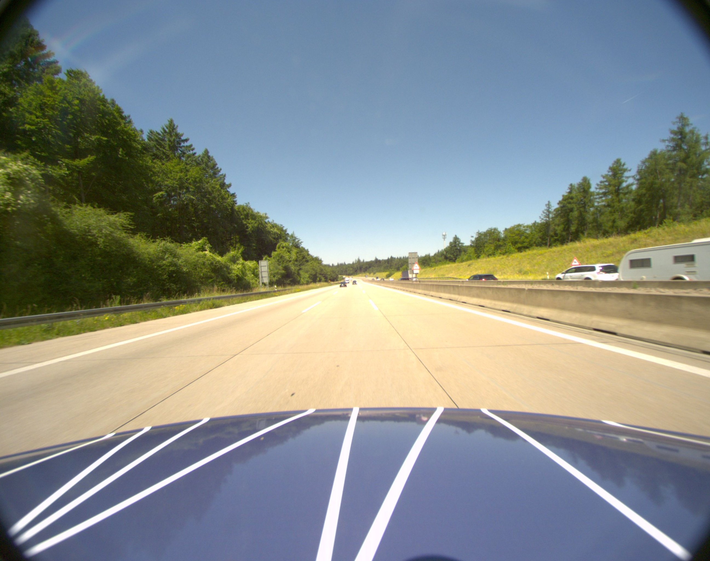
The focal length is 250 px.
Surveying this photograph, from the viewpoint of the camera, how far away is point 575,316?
7.02m

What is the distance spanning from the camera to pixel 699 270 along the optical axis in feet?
43.2

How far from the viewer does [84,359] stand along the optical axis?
19.7 ft

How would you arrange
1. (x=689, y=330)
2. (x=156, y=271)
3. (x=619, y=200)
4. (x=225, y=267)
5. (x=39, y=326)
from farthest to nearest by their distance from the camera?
(x=619, y=200), (x=225, y=267), (x=156, y=271), (x=39, y=326), (x=689, y=330)

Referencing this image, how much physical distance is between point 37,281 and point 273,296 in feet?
61.2

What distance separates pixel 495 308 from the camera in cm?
1099

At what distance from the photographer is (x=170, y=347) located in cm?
682

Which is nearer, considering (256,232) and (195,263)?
(195,263)

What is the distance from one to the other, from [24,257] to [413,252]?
31.4 meters

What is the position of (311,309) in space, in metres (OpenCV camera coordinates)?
(-2.71, 1.56, 14.97)

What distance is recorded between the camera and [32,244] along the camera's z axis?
10847 millimetres

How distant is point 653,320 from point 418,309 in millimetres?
8365

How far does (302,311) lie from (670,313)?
13.1 m

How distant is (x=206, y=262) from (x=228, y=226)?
4204cm

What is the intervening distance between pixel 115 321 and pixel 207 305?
20.0ft

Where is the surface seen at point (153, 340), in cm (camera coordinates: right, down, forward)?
(-636, 180, 781)

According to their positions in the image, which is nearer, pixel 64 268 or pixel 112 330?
pixel 112 330

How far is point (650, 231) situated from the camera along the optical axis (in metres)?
30.7

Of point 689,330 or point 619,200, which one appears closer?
point 689,330

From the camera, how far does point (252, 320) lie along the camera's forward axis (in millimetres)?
11442

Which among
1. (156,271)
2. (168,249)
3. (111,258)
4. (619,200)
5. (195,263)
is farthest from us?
(619,200)

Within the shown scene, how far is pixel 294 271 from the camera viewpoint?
178 feet

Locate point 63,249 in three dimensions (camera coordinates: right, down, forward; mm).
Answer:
(-14215, -1644, 12119)
